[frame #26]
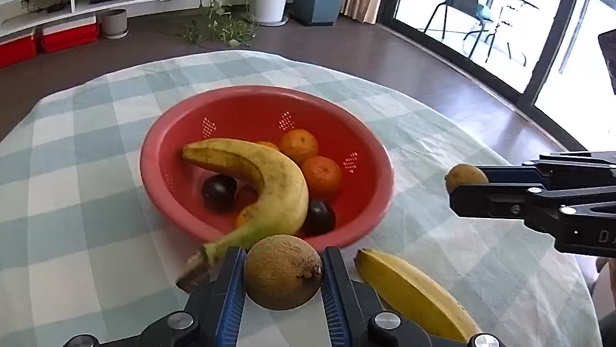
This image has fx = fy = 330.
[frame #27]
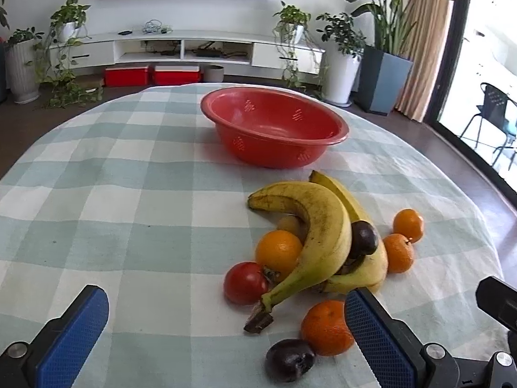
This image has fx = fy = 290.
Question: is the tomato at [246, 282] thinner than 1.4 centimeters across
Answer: no

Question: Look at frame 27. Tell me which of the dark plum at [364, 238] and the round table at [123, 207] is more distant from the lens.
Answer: the round table

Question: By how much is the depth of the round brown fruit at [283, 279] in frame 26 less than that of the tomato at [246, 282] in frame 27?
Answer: 9.1 centimeters

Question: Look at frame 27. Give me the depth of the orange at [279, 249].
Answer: around 20.9 centimeters

